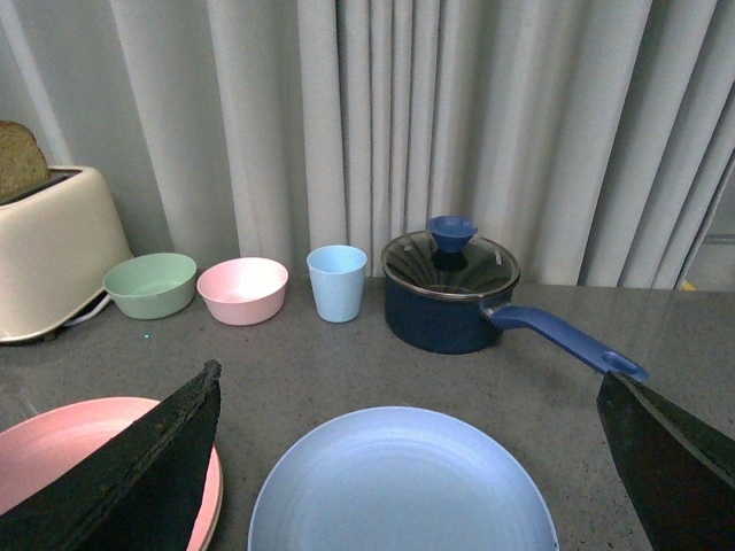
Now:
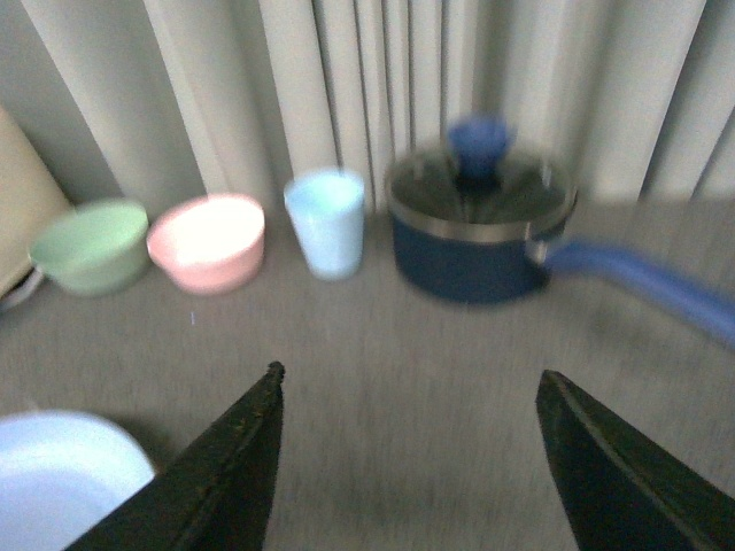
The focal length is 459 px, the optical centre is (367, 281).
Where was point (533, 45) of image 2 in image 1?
[496, 166]
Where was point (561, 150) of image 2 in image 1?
[517, 243]
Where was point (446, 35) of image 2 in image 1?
[434, 154]
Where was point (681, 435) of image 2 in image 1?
[579, 447]
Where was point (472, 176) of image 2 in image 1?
[446, 255]
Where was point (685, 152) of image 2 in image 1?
[609, 251]
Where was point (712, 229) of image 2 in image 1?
[629, 310]
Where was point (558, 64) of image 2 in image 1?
[514, 181]
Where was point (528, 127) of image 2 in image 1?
[492, 223]
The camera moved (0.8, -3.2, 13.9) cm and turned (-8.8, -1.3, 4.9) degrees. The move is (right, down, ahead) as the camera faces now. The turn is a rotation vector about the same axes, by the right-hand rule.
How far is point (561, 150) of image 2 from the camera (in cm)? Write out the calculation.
Same point in image 1: (517, 243)
Lens distortion: small
With the camera's turn undone = (517, 243) rotated by (8.8, 1.3, -4.9) degrees = (526, 156)
Disparity in x = 526 - 561 = -35 px
Pixels from centre = 526 - 367 = 159 px
Depth = (focal length * move right - pixels from centre * move ahead) / disparity = (459 * 0.8 - 159 * 13.9) / (-35) = (367.2 - 2210.1) / (-35) = -1842.9 / (-35) = 52.7 cm
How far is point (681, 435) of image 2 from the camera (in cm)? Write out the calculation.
Same point in image 1: (579, 447)
Lens distortion: small
With the camera's turn undone = (579, 447) rotated by (8.8, 1.3, -4.9) degrees = (593, 354)
Disparity in x = 593 - 681 = -88 px
Pixels from centre = 593 - 367 = 226 px
Depth = (focal length * move right - pixels from centre * move ahead) / disparity = (459 * 0.8 - 226 * 13.9) / (-88) = (367.2 - 3141.4) / (-88) = -2774.2 / (-88) = 31.5 cm
